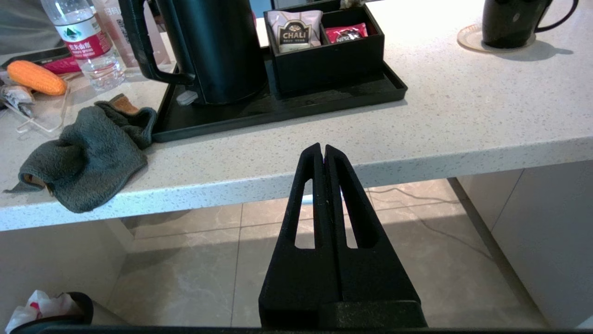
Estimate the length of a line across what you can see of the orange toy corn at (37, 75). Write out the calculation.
True size ~ 4.5 cm
Opposite edges: (32, 89), (41, 67)
Size in the image = sqrt((41 - 32)**2 + (89 - 67)**2) = 24 px
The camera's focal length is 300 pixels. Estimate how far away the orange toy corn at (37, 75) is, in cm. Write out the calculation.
Distance = focal length * true size / size in the image = 300 * 4.5 / 24 = 56.2 cm
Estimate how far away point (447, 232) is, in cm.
121.5
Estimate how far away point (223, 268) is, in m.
1.231
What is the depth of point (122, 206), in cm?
36.1
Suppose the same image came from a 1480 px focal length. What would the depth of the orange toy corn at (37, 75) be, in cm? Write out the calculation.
Distance = focal length * true size / size in the image = 1480 * 4.5 / 24 = 277.5 cm
